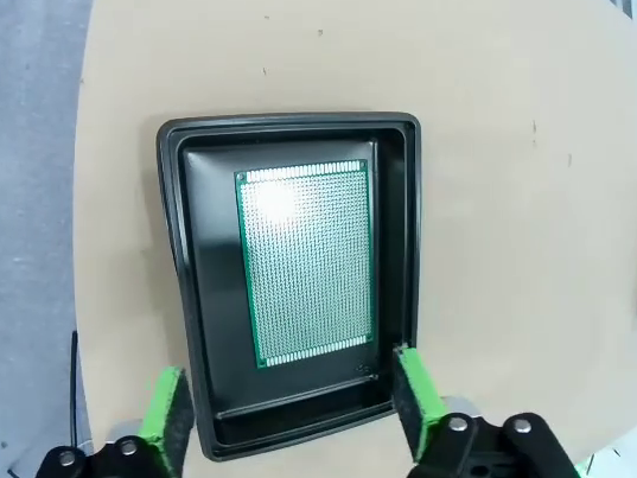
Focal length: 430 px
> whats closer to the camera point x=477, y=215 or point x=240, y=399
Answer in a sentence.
Point x=240, y=399 is closer.
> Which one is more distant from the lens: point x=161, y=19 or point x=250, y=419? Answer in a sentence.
Point x=250, y=419 is the more distant one.
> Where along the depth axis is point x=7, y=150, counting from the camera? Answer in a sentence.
I'd estimate 34.7 in.
